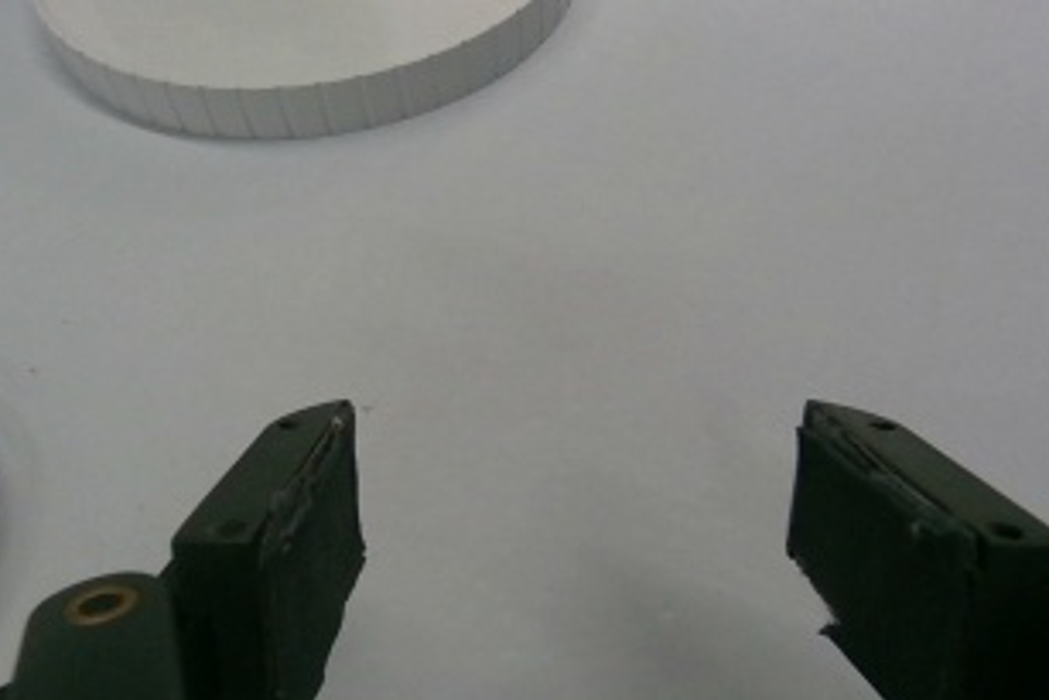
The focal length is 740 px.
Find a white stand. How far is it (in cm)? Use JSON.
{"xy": [244, 70], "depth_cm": 19.1}
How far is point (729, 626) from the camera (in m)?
0.13
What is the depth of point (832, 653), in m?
0.13
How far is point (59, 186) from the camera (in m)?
0.19
